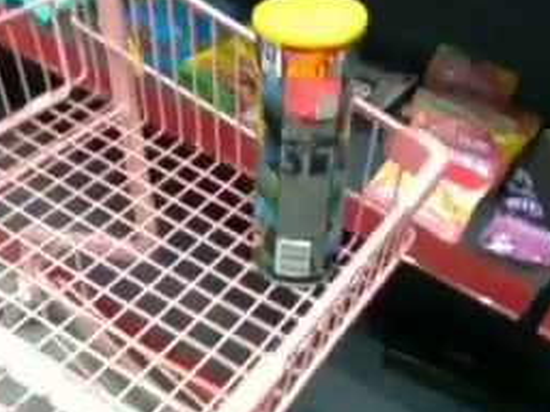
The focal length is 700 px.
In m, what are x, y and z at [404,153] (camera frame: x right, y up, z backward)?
(0.089, 0.037, -0.500)

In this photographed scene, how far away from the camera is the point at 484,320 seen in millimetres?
1031

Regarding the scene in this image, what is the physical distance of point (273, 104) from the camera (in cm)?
43.3

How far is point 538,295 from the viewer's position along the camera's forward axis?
2.317 ft

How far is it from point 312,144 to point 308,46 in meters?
0.069

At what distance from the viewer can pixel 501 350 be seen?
3.419 ft

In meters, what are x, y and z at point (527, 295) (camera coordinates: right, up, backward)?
(0.242, -0.086, -0.707)

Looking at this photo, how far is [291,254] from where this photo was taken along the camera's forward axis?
504 mm

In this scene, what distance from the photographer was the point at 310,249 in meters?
0.500

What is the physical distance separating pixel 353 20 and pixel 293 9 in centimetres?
3.8

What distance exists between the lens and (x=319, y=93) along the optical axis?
421 millimetres

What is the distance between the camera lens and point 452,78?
3.058ft

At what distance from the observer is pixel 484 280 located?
72.0 cm

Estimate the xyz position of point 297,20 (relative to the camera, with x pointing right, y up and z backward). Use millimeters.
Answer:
(12, 110, -414)
